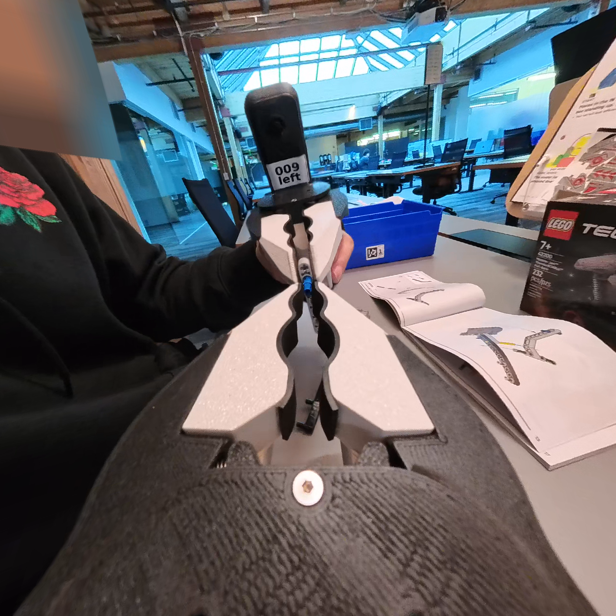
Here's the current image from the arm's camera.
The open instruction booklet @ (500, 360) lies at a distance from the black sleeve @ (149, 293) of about 17 inches.
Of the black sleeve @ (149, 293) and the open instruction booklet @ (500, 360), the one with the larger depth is the black sleeve.
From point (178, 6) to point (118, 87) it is 58 inches.
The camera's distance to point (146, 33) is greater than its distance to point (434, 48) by 40 inches.
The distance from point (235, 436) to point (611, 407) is 12 inches.
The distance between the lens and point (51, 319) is 9 inches.
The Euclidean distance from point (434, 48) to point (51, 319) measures 160 inches.
